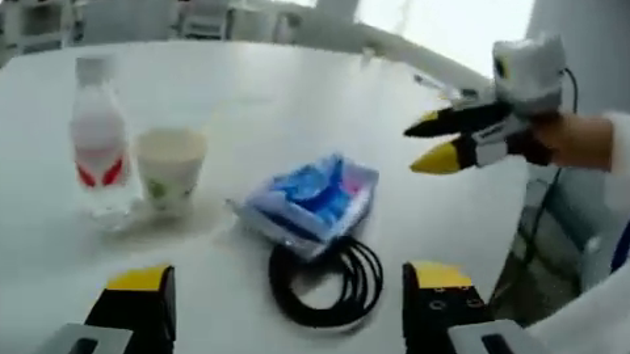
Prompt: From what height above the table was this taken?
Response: ~23.4 centimeters.

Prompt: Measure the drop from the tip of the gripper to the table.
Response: ~12.8 centimeters.

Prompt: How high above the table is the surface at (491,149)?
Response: ~16.9 centimeters.

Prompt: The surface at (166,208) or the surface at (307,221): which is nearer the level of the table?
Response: The surface at (166,208).

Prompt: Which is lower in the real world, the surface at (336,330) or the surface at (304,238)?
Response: The surface at (336,330).

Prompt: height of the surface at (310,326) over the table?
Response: ~0.0 centimeters.

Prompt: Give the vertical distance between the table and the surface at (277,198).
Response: ~6.0 centimeters.

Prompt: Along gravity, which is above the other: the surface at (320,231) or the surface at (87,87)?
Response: The surface at (87,87).

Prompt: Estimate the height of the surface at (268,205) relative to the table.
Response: ~5.0 centimeters.

